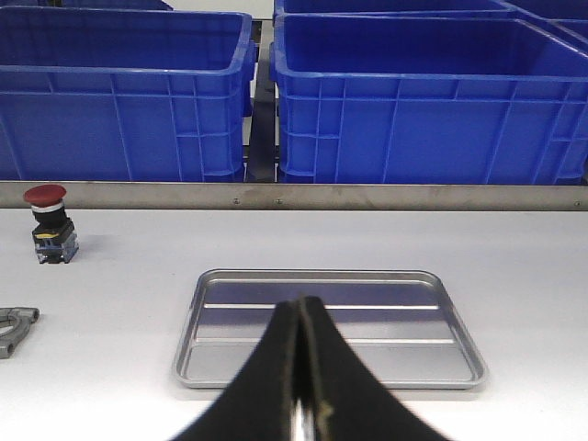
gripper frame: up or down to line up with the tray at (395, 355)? down
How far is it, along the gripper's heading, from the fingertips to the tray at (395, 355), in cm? 20.3 cm
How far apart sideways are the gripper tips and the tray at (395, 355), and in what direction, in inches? right 3.1 in
